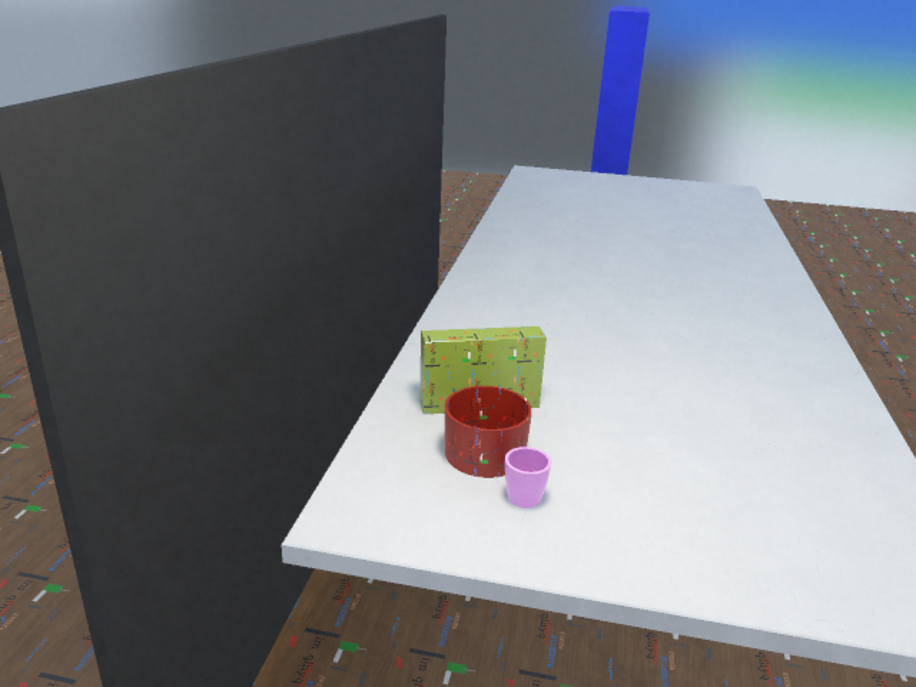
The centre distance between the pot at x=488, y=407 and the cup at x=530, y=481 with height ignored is 10.4 cm.
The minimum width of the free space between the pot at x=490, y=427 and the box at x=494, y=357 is 5.2 cm.
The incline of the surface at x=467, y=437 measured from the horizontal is 88°.
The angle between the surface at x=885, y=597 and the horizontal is 0°.
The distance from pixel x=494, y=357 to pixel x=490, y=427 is 10.2 cm.
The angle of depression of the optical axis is 26°.
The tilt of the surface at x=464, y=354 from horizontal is 90°.
